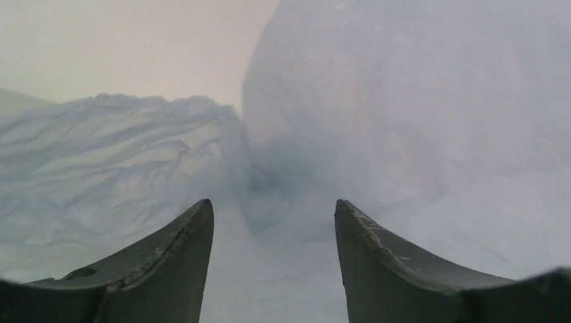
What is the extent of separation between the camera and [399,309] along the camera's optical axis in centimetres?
6.6

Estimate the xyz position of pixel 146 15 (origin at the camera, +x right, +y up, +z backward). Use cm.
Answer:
(-15.3, 16.1, -37.2)

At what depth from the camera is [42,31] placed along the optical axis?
0.30 m

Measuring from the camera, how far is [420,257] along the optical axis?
0.09 meters

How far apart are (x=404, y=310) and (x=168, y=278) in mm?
54

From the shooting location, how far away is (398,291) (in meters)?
0.07

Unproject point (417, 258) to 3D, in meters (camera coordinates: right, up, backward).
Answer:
(0.032, -0.024, -0.084)

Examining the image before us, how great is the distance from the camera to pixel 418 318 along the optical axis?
5.8cm

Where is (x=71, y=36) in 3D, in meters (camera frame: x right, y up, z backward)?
(-0.207, 0.120, -0.323)

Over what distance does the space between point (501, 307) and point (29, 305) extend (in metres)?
0.06

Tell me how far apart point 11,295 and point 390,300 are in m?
0.07

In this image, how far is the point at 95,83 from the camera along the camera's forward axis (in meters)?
0.34

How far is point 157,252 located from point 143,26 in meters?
0.35

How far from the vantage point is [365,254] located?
9.4 cm

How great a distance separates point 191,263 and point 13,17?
1.031 ft

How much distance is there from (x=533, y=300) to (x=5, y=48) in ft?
1.24

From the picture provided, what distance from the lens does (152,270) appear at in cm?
7.4

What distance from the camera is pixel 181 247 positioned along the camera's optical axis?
3.78 inches
